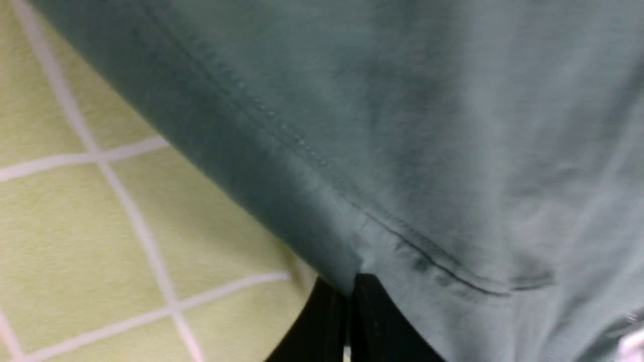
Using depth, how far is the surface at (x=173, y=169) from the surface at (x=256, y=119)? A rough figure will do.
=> 2 centimetres
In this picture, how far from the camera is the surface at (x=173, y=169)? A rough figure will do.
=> 11 centimetres
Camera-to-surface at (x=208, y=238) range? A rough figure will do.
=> 12 centimetres
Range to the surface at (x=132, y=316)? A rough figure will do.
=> 12 centimetres
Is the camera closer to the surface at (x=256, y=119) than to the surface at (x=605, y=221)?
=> yep
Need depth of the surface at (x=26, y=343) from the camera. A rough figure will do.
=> 12 centimetres
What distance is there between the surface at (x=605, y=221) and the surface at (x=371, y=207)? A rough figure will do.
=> 10 centimetres
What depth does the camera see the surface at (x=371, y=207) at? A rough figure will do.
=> 14 centimetres
